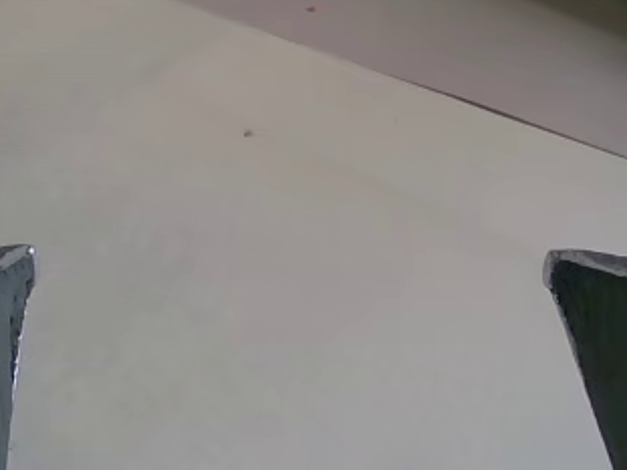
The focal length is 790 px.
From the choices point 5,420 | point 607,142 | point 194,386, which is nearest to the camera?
point 5,420

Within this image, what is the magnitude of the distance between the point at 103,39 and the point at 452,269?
18.4cm

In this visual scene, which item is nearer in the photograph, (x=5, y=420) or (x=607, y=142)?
(x=5, y=420)

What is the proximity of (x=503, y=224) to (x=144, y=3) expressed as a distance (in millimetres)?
200

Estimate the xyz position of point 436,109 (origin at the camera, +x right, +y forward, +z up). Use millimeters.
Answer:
(42, 274, 43)

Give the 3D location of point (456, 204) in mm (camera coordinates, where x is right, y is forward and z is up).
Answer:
(42, 239, 9)

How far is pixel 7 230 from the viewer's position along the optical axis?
0.781 ft

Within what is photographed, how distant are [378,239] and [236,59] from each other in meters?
0.111

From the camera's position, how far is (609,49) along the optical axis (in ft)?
0.995

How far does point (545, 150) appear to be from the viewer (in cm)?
25.7

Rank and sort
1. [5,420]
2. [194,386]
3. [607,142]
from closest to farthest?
[5,420] < [194,386] < [607,142]

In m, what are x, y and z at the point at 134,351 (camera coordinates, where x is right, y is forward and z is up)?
(-0.047, 0.206, -0.030)

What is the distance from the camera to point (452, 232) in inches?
9.08

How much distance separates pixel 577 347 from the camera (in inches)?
4.06

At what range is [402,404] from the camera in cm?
19.2

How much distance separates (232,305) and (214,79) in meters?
0.111

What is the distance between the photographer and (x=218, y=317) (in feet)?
0.697

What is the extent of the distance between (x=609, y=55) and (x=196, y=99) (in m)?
0.155

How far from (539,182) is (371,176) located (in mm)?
50

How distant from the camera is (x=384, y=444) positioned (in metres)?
0.185

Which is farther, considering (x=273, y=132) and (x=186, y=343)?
(x=273, y=132)

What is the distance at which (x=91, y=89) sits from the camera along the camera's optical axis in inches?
11.53

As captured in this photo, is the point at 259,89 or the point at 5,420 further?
the point at 259,89
